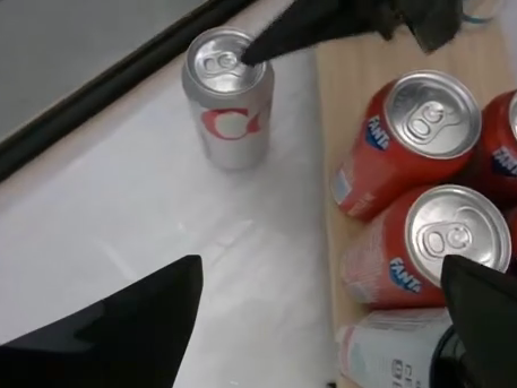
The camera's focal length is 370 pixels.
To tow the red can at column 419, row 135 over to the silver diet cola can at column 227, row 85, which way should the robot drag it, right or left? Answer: left
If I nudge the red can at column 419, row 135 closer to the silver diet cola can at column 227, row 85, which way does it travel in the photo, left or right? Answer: left
